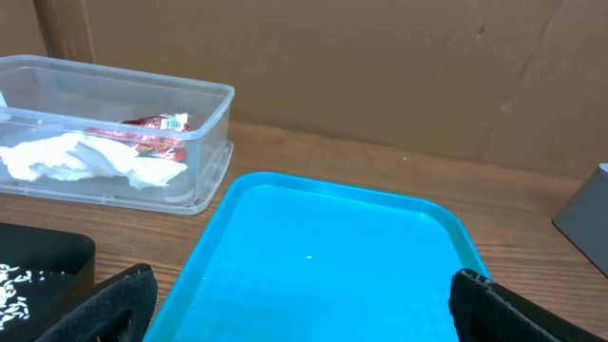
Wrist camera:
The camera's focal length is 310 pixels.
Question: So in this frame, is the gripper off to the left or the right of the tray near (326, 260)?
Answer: left

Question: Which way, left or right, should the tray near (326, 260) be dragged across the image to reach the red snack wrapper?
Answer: left

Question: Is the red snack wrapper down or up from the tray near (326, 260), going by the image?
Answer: up

